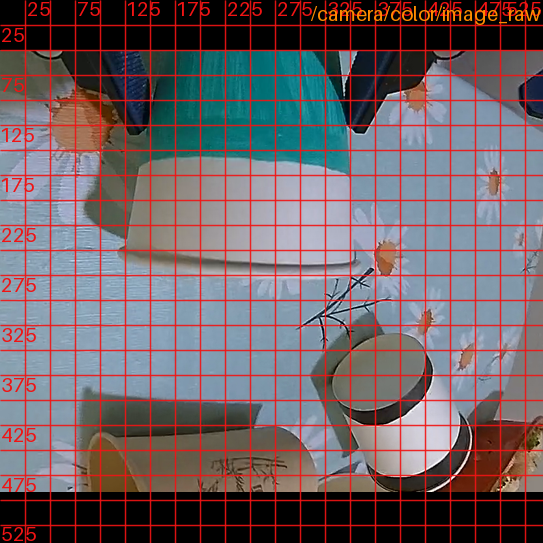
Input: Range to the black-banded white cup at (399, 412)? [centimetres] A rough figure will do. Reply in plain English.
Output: Seen from the camera, the black-banded white cup at (399, 412) lies at a depth of 19 cm.
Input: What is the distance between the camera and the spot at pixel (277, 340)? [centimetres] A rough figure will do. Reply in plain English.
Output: From where the picture was taken, the spot at pixel (277, 340) is about 20 cm away.
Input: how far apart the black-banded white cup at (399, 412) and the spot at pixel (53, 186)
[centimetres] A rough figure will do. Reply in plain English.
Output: The spot at pixel (53, 186) lies at a distance from the black-banded white cup at (399, 412) of about 18 cm.
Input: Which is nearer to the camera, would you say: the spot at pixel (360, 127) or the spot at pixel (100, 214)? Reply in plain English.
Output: Of the two, the spot at pixel (360, 127) and the spot at pixel (100, 214), the one nearest the camera is the spot at pixel (360, 127).
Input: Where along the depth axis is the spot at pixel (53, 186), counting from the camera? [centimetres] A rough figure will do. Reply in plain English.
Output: In camera coordinates, the spot at pixel (53, 186) has a depth of 12 cm.
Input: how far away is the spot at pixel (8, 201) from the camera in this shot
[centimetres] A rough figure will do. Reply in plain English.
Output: The distance between the lens and the spot at pixel (8, 201) is 11 cm.
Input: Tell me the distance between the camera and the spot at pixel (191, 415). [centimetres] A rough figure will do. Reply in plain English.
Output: Measured from the camera, the spot at pixel (191, 415) is 18 cm away.
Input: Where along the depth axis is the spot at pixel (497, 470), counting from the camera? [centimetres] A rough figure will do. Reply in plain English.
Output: The range from the camera to the spot at pixel (497, 470) is 33 cm.
